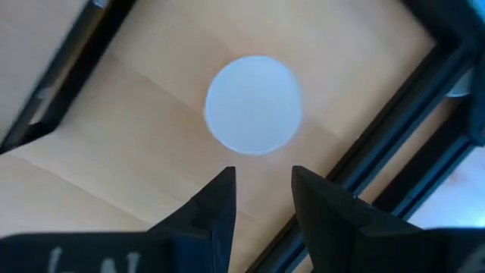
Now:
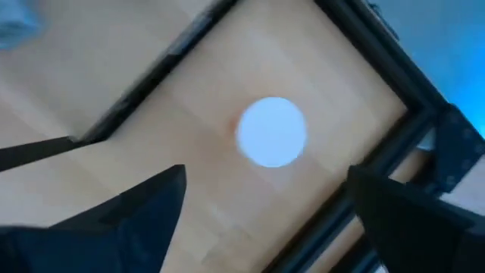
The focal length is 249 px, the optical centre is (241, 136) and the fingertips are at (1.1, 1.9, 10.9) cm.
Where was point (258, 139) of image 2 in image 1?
[232, 124]
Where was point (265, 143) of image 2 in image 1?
[244, 127]
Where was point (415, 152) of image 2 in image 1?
[444, 102]
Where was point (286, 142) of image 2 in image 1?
[274, 121]
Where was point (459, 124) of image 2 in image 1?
out of view
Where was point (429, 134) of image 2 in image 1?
[464, 77]
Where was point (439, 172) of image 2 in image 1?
[473, 123]
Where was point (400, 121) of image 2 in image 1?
[426, 61]
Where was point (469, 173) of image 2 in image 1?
out of view
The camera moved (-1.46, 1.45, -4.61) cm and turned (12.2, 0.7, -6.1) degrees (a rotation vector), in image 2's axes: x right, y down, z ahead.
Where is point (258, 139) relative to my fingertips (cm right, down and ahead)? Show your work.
Same point in image 1: (232, 124)
Lens distortion: small
Without the rotation = (232, 124) rotated by (-12.2, -0.7, 6.1) degrees = (227, 176)
Shift in y = 176 - 139 = 37 px
Pixels from centre = 176 - 136 = 40 px
Depth = (focal length * move down - pixels from centre * move ahead) / shift = (249 * 1.45 - 40 * (-4.61)) / 37 = (361.05 - (-184.4)) / 37 = 545.45 / 37 = 14.7 cm
Right of the camera = (x - centre x) * depth / focal length = (258 - 241) * 14.7 / 249 = 1.0 cm
Down from the camera = (y - centre y) * depth / focal length = (139 - 136) * 14.7 / 249 = 0.2 cm
Offset = (right, down, depth) - fingertips = (1.0, 0.2, 14.7) - (1.1, 1.9, 10.9) = (-0.1, -1.7, 3.8) cm
Between the fingers? no
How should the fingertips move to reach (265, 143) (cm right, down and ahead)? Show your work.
Same point in image 1: (244, 127)
Lens distortion: small
Without the rotation = (244, 127) rotated by (-12.2, -0.7, 6.1) degrees = (239, 181)
Shift in y = 181 - 143 = 38 px
Pixels from centre = 181 - 136 = 45 px
Depth = (focal length * move down - pixels from centre * move ahead) / shift = (249 * 1.45 - 45 * (-4.61)) / 38 = (361.05 - (-207.45)) / 38 = 568.5 / 38 = 15.0 cm
Right of the camera = (x - centre x) * depth / focal length = (265 - 241) * 15.0 / 249 = 1.4 cm
Down from the camera = (y - centre y) * depth / focal length = (143 - 136) * 15.0 / 249 = 0.4 cm
Offset = (right, down, depth) - fingertips = (1.4, 0.4, 15.0) - (1.1, 1.9, 10.9) = (0.3, -1.5, 4.1) cm
Between the fingers? no
